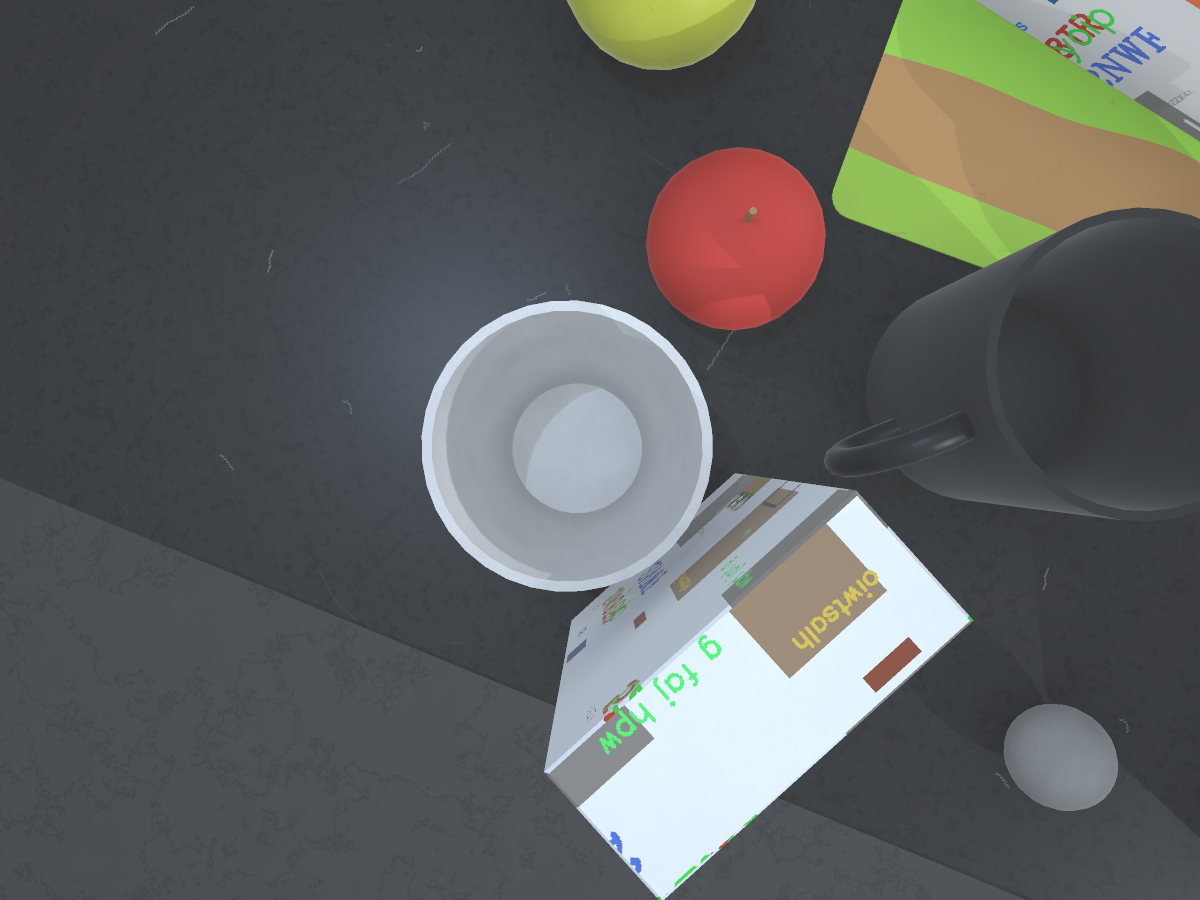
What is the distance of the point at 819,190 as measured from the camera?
14.37 inches

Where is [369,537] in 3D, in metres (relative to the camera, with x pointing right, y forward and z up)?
(-0.096, 0.365, -0.037)

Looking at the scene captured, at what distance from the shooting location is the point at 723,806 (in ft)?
0.621

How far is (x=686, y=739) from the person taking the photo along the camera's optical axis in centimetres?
18.9

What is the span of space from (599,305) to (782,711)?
12.5cm

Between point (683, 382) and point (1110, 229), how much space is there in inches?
5.43

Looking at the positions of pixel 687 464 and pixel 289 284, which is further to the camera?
pixel 289 284

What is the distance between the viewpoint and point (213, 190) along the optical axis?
1.199ft

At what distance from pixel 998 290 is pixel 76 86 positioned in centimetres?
36.9

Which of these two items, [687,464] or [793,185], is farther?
[793,185]

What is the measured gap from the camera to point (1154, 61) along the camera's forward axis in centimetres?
33.8

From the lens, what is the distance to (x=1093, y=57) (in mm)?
354

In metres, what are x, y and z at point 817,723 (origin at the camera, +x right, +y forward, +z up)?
(0.047, 0.189, -0.059)

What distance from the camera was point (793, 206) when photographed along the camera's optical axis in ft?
1.005

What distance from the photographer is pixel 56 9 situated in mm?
366

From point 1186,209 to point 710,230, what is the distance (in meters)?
0.216

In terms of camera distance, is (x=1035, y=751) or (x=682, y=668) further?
(x=1035, y=751)

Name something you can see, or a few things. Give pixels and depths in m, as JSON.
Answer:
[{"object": "ball", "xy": [1060, 757], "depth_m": 0.326}, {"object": "box", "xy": [736, 667], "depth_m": 0.189}]
